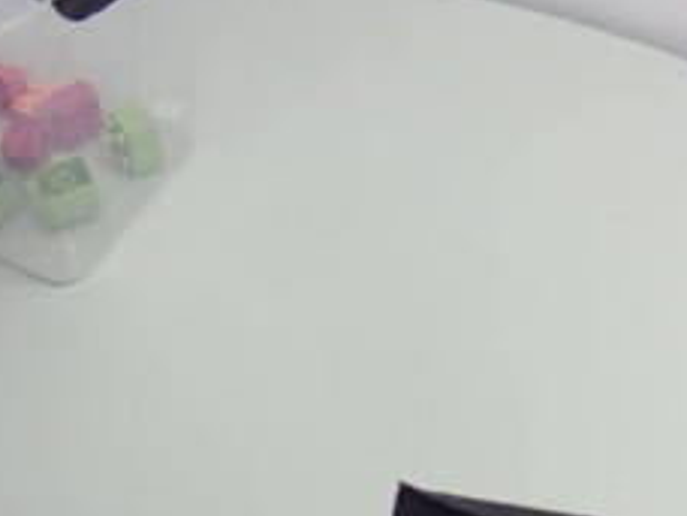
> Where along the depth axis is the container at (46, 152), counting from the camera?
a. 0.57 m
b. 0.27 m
b
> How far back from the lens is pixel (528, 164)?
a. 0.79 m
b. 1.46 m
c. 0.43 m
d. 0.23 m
c
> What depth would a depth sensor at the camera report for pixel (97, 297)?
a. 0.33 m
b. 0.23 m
a
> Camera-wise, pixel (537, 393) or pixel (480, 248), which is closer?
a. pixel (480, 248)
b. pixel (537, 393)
b
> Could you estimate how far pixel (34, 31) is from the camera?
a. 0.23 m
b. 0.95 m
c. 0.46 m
a
